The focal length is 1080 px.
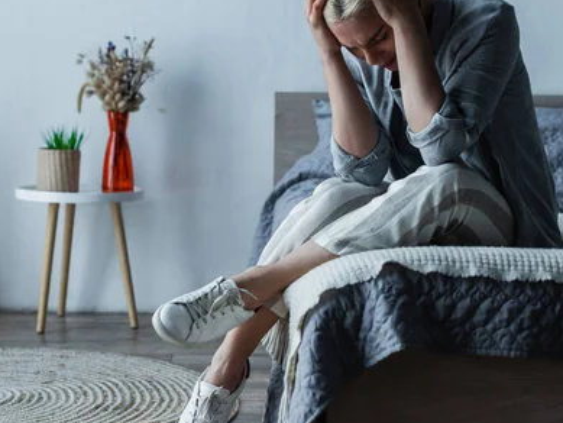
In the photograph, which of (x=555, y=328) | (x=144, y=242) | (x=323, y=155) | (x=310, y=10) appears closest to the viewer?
(x=555, y=328)

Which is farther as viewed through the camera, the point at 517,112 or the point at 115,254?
the point at 115,254

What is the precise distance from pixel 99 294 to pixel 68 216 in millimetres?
350

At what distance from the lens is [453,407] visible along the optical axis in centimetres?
165

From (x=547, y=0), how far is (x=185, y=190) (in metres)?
1.35

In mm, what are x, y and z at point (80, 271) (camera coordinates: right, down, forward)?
(-675, 202, 3594)

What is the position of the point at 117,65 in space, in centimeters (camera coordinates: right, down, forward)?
(-51, -45, 332)

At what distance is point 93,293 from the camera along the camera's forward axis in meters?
3.59

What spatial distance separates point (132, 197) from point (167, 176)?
0.30 m

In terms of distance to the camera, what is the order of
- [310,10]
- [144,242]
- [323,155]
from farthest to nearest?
[144,242] → [323,155] → [310,10]

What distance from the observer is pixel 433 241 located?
1.84 m

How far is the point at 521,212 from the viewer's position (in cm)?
191

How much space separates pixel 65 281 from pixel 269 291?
175cm

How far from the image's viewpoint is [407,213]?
70.2 inches

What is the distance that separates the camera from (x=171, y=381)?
263 cm

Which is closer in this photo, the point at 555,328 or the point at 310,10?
the point at 555,328

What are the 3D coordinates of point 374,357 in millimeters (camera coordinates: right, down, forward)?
(136, 214, 1589)

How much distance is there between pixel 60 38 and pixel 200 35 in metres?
0.46

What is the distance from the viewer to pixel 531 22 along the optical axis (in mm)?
3559

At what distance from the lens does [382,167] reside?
207cm

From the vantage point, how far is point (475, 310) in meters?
1.63

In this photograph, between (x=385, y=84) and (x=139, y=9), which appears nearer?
(x=385, y=84)

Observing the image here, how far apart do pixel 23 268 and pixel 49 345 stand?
1.92ft
